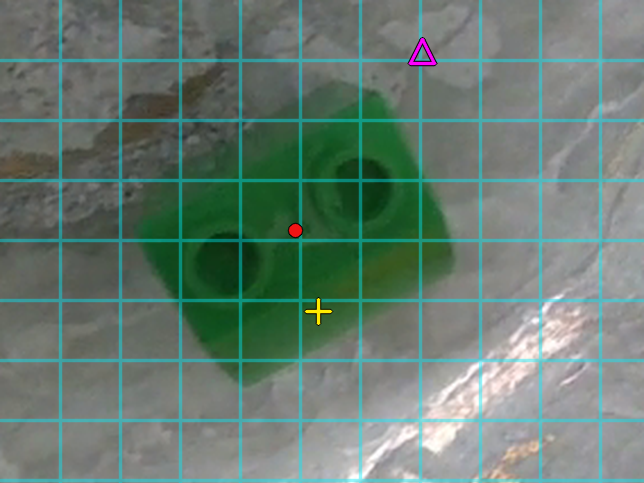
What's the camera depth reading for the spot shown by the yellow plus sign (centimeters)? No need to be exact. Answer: 10 centimetres.
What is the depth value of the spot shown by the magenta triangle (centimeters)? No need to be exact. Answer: 13 centimetres.
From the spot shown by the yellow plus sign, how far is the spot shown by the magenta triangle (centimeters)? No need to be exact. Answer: 4 centimetres.
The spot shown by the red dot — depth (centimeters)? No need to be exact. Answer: 10 centimetres.
